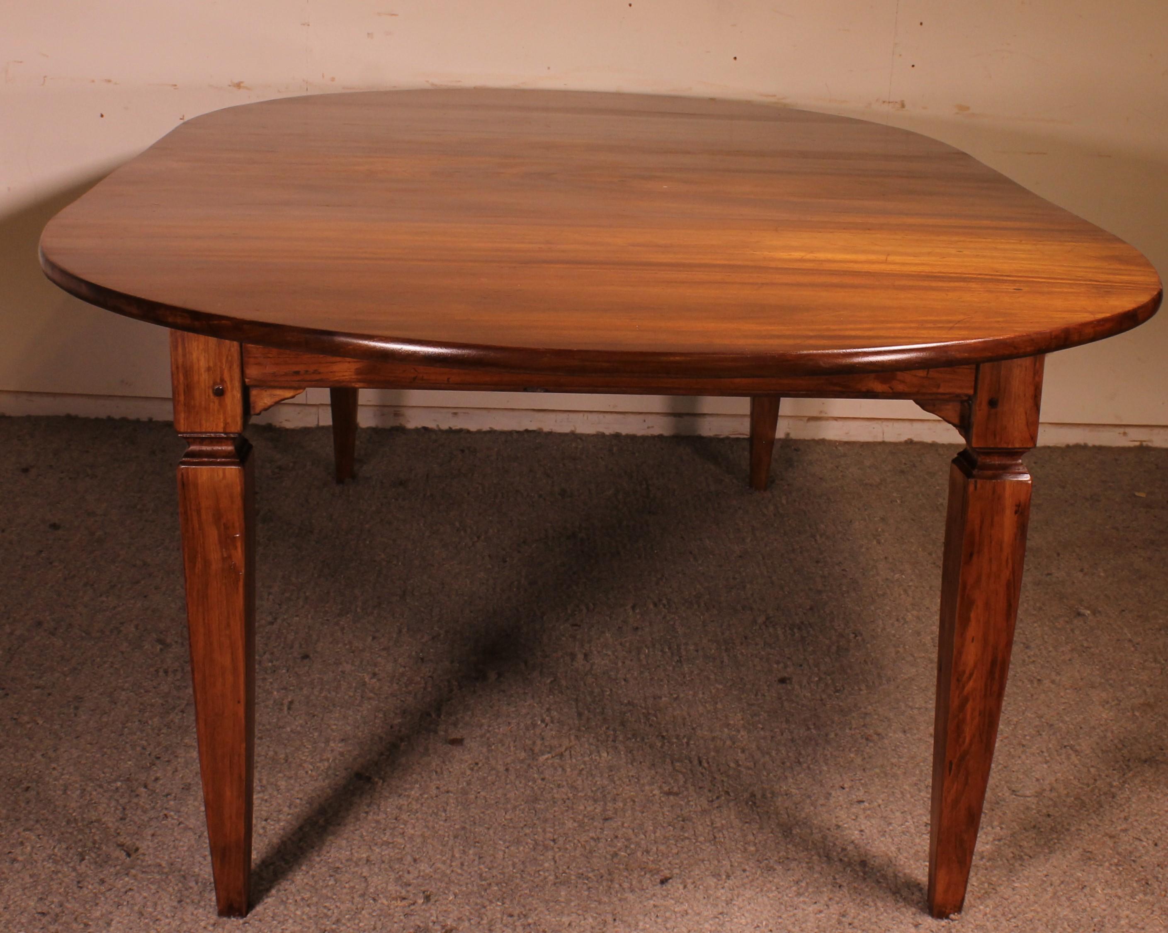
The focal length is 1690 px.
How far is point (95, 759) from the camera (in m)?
2.415
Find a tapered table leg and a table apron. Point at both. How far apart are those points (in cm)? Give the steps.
Tapered table leg: at (217, 599), depth ≈ 198.4 cm
Table apron: at (488, 379), depth ≈ 183.8 cm
Difference across the image ≈ 41.1 cm
Depth difference = 198.4 − 183.8 = 14.6 cm
Straight-line distance = √(difference across the image² + depth difference²) = √(41.1² + 14.6²) = 43.6 cm
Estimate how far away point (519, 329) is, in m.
1.711
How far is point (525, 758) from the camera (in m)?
2.460
